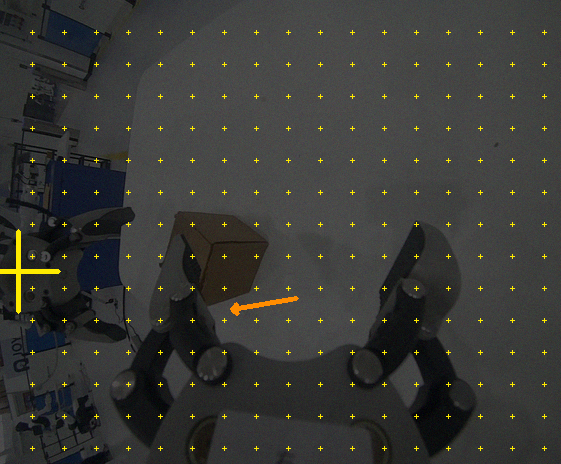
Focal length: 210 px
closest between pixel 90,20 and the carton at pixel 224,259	The carton at pixel 224,259.
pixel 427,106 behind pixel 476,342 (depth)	0.025 meters.
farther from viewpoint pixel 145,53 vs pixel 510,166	Pixel 145,53.
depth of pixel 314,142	0.236 meters.
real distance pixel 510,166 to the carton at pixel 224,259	0.252 meters.
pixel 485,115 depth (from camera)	0.153 meters.
